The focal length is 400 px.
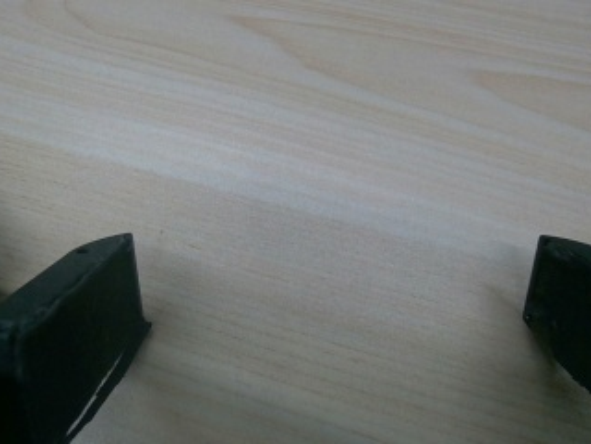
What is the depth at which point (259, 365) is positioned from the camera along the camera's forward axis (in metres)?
0.093

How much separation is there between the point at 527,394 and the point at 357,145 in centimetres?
7.7

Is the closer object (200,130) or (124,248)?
(124,248)

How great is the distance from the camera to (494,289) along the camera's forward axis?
0.330 ft

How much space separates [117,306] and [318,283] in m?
0.048

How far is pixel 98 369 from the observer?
0.069 m

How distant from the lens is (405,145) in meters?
0.121

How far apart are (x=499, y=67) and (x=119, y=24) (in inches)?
5.35

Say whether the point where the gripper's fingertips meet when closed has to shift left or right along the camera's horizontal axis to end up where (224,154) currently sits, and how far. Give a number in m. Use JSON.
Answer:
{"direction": "left", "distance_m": 0.030}

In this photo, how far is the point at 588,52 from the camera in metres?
0.139

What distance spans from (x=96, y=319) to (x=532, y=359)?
94 mm

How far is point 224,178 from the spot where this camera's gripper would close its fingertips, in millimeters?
35

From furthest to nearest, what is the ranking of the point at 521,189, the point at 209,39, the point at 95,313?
the point at 209,39 → the point at 521,189 → the point at 95,313

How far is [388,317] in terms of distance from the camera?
9.8 centimetres

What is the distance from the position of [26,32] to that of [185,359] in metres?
0.134

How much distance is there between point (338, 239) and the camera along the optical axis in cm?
10.7

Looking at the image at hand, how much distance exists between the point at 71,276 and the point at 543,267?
87 millimetres

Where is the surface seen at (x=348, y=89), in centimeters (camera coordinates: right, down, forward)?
(1.7, -4.3, 13.1)

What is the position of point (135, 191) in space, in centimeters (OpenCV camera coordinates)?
(-4.5, -0.9, 11.4)

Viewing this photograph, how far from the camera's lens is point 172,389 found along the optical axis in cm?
9.1

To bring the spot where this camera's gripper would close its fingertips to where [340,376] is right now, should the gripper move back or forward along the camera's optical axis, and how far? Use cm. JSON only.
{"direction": "back", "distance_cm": 2.1}

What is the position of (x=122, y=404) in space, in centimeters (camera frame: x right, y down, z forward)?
(-3.8, 4.0, 8.9)

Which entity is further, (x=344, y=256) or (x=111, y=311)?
(x=344, y=256)

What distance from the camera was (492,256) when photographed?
10.5cm

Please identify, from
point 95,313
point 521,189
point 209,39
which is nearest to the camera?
point 95,313

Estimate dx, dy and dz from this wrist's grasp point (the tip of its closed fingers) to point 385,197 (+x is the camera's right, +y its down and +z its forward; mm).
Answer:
(16, -13, 1)
